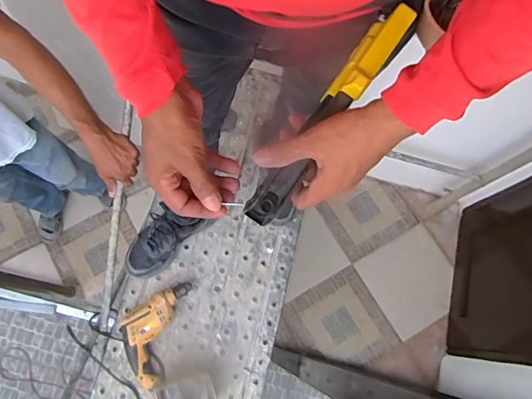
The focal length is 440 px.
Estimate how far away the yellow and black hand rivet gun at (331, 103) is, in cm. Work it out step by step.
Edges: (410, 6), (257, 223)
Actual size ≈ 26.1 cm
Apparent size = sqrt((410 - 257)^2 + (223 - 6)^2) = 266 px
Depth = focal length * actual size / apparent size = 440 * 26.1 / 266 = 43.2 cm
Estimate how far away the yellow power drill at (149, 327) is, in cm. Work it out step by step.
Edges: (186, 281), (148, 390)
Actual size ≈ 28.8 cm
Apparent size = sqrt((186 - 148)^2 + (390 - 281)^2) = 115 px
Depth = focal length * actual size / apparent size = 440 * 28.8 / 115 = 110.2 cm
